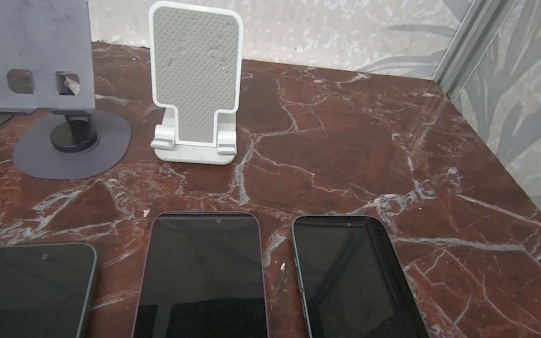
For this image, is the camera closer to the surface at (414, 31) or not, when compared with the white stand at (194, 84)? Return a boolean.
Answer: False
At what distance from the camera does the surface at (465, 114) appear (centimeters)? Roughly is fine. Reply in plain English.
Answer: The distance between the lens and the surface at (465, 114) is 45 cm.
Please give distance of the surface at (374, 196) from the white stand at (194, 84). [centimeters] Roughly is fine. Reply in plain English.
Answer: The Euclidean distance from the surface at (374, 196) to the white stand at (194, 84) measures 17 cm.
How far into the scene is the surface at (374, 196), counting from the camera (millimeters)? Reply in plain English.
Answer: The surface at (374, 196) appears at a camera distance of 261 mm.
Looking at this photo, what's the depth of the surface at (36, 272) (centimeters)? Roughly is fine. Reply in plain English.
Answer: Measured from the camera, the surface at (36, 272) is 16 cm away.
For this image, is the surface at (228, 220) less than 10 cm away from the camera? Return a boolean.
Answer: False
